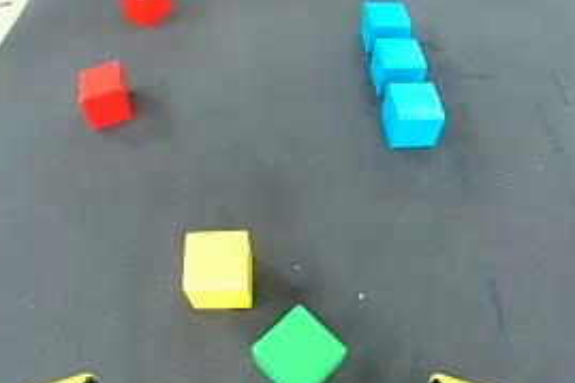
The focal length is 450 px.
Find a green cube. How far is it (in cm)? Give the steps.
Pixel: (300, 351)
Edge pixels: (274, 327), (326, 380)
Size in the image = sqrt((326 - 274)^2 + (380 - 327)^2) = 74 px
Actual size: about 3.2 cm
Distance from the camera = focal length * actual size / size in the image = 450 * 3.2 / 74 = 19.5 cm
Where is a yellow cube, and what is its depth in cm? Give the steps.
Pixel: (214, 255)
Edge pixels: (184, 270), (251, 270)
Size in the image = 251 - 184 = 67 px
Actual size: about 3.1 cm
Distance from the camera = focal length * actual size / size in the image = 450 * 3.1 / 67 = 20.8 cm
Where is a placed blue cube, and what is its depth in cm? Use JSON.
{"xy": [385, 20], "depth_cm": 29.5}
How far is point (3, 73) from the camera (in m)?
0.337
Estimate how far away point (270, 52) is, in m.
0.323
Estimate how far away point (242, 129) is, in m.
0.286
